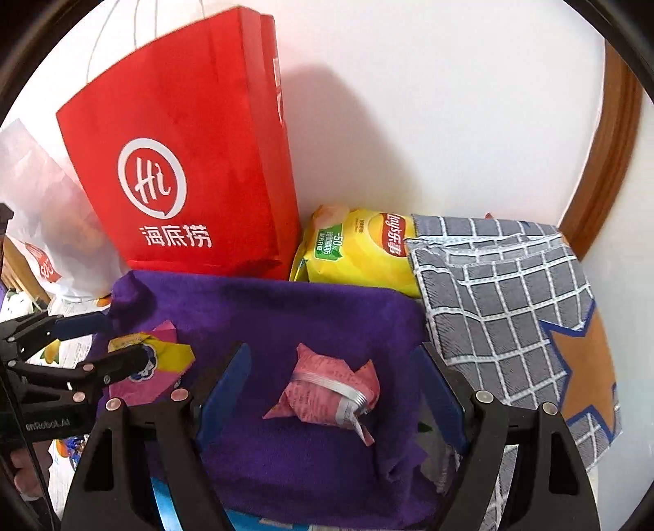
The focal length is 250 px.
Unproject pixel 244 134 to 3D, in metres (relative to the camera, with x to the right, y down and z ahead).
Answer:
(-0.057, -0.093, 0.138)

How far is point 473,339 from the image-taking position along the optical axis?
0.187m

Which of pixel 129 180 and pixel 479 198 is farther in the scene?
pixel 479 198

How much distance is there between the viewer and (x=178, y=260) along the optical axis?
0.787 ft

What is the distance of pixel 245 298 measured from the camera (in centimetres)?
25.1

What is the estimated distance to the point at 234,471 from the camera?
5.92 inches

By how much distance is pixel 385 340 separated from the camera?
0.692 feet

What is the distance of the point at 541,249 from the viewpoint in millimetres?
226

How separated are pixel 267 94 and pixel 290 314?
7.93 inches

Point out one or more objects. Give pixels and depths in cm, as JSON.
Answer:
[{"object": "yellow chips bag", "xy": [363, 249], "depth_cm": 26.0}, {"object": "grey checked cloth", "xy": [510, 306], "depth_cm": 22.1}, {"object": "pink wrapped snack", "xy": [327, 387], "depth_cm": 16.1}, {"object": "purple towel", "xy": [285, 310], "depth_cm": 24.9}, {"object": "red paper bag", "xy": [184, 163], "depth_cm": 15.3}]

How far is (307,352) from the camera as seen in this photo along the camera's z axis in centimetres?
19.9

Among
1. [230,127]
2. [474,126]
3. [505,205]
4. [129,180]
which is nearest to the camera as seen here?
[230,127]

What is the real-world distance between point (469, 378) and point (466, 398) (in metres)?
0.110

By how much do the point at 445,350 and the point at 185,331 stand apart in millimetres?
255

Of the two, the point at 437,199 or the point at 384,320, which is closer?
the point at 384,320

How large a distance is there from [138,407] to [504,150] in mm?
406

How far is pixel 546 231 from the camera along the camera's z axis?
23.7cm

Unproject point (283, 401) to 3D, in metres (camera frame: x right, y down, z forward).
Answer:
(-0.036, 0.092, 0.170)
